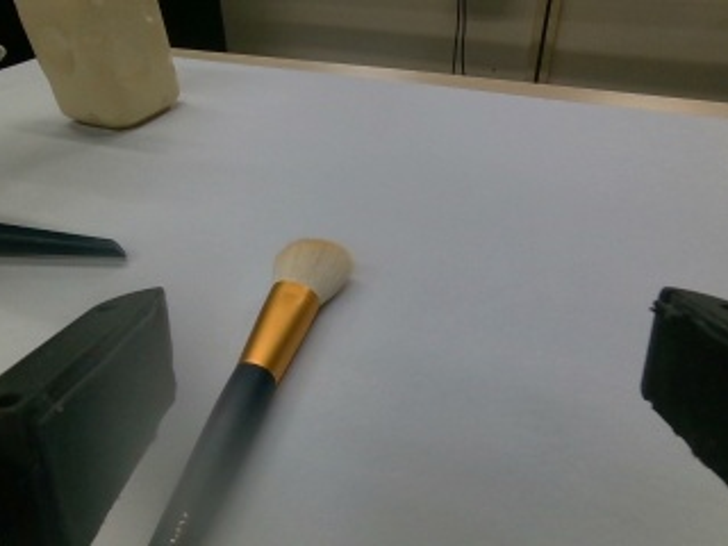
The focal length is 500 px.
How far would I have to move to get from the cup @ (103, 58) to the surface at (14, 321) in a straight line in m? Around 0.233 m.
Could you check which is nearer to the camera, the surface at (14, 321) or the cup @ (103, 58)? The surface at (14, 321).
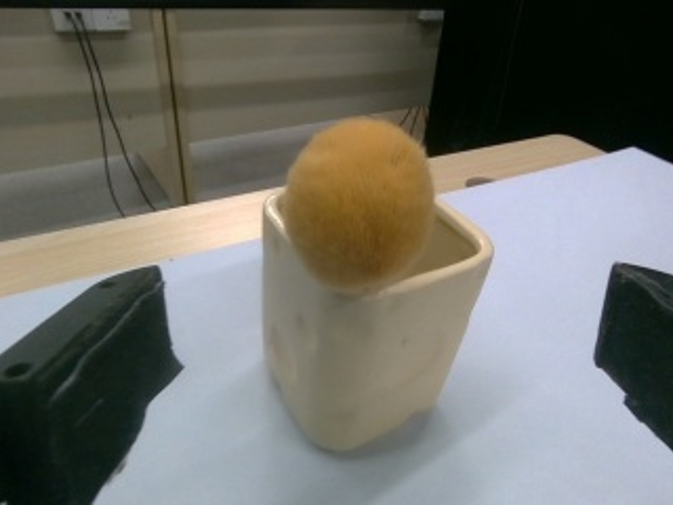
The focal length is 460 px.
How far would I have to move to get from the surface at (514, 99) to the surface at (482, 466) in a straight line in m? Around 1.408 m.
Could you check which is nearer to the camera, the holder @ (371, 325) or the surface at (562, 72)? The holder @ (371, 325).
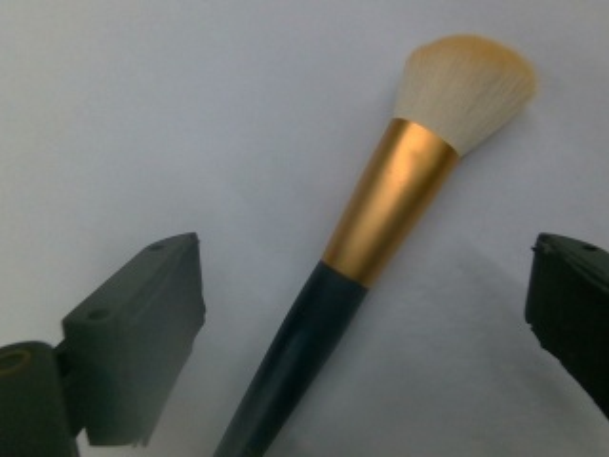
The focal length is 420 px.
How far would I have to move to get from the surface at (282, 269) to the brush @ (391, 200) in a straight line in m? Around 0.042 m.
